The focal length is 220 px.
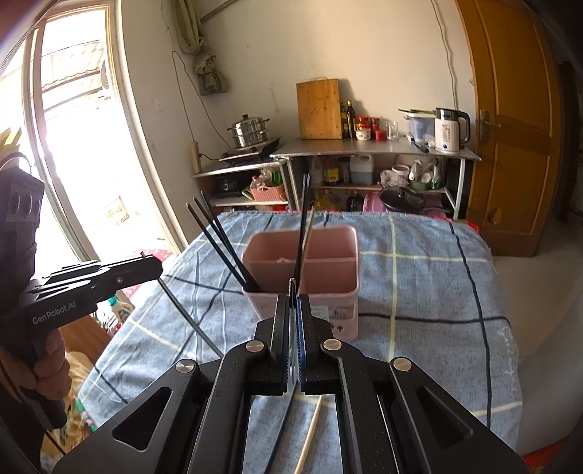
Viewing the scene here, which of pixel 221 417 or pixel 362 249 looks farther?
pixel 362 249

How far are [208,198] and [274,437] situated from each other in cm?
169.5

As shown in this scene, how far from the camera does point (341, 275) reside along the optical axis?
28.3cm

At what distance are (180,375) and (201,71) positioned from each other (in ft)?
6.412

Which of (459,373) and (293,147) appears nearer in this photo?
(459,373)

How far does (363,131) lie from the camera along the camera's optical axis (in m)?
1.247

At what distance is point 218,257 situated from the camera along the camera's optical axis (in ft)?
1.776

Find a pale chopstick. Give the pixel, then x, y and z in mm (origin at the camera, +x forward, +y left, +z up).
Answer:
(310, 434), at (201, -25, -232)

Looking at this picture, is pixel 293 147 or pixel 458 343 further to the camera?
pixel 293 147

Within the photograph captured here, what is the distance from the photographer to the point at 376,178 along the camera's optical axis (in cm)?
145.3

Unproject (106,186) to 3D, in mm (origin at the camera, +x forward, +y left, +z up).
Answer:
(2582, 2918, 934)

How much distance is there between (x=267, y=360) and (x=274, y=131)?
178.5 cm

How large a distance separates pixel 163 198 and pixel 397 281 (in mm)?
1491

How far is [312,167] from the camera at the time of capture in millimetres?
1516

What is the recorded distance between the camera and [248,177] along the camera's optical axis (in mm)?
1576

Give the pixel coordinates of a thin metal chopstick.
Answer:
(292, 288)

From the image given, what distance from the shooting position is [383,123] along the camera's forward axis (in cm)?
127.4

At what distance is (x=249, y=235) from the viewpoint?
601 mm

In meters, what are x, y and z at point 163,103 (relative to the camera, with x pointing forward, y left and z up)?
(1.114, 0.852, 0.956)
